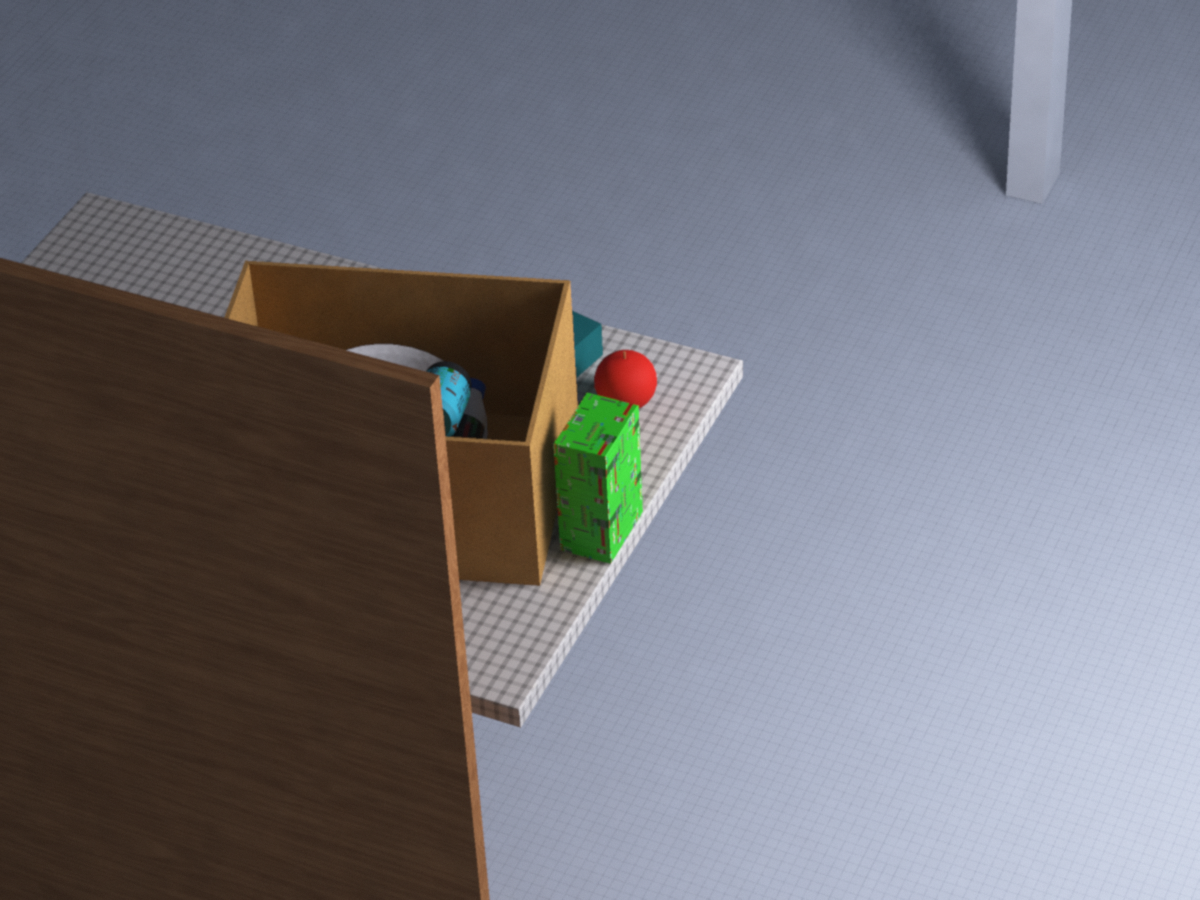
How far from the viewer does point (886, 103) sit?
217.97 inches

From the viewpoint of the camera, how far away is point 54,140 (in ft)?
18.214

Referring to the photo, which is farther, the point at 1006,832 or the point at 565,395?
the point at 1006,832

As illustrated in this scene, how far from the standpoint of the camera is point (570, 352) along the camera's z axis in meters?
3.796

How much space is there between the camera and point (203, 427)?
3.217 meters

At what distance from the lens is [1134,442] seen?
4.843 meters

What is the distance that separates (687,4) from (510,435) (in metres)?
2.098

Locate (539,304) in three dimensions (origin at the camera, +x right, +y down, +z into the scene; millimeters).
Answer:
(-73, -175, 3778)

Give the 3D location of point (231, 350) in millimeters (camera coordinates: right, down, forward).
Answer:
(-367, -99, 3122)

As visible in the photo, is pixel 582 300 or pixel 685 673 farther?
pixel 582 300

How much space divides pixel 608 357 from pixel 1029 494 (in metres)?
1.107

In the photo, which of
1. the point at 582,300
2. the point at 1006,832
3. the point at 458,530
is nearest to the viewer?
the point at 458,530

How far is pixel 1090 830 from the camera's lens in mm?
4259

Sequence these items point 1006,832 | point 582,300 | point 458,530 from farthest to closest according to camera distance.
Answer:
point 582,300 > point 1006,832 > point 458,530

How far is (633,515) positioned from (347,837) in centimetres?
51.6

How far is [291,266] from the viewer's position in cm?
379.5

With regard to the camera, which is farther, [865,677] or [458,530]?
[865,677]

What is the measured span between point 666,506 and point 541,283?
1074 millimetres

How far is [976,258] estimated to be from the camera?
5199 mm

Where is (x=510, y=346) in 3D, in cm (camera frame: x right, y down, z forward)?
(-10.9, -12.6, 382.9)

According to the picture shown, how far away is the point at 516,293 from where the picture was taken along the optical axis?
377.2 centimetres

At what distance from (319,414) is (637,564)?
63.21 inches

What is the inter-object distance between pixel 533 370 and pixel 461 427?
0.611 feet
